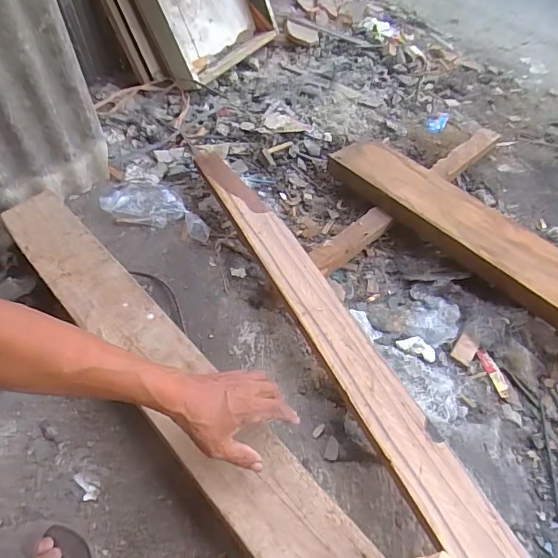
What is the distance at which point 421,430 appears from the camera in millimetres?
584

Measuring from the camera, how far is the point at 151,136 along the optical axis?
1093mm

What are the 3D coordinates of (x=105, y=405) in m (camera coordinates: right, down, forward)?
(-0.261, 0.190, 0.672)

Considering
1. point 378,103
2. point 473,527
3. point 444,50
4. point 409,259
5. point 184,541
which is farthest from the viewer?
point 444,50

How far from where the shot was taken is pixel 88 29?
1059 mm

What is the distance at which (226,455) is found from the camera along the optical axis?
0.496 m

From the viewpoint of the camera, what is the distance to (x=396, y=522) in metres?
0.591

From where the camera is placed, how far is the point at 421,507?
1.738ft

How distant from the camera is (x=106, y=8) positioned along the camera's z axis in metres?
1.015

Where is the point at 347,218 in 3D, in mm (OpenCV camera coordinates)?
(154, -137, 1004)

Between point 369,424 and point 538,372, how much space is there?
394mm

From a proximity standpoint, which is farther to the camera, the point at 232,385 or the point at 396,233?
the point at 396,233

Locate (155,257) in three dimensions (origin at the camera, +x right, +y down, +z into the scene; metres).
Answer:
(-0.241, -0.042, 0.868)

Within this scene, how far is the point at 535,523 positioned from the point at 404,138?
94.3cm

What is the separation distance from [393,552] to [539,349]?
0.460 meters

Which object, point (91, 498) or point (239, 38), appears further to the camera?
point (239, 38)

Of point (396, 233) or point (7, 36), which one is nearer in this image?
point (7, 36)

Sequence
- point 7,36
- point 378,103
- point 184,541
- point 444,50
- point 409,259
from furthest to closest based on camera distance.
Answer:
point 444,50
point 378,103
point 409,259
point 7,36
point 184,541

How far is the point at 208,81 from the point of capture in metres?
1.210

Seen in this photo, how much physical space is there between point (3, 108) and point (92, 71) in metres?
0.418

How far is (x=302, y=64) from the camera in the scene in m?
1.361

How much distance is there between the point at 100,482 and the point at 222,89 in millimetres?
1019

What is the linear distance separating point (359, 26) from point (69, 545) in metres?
1.718
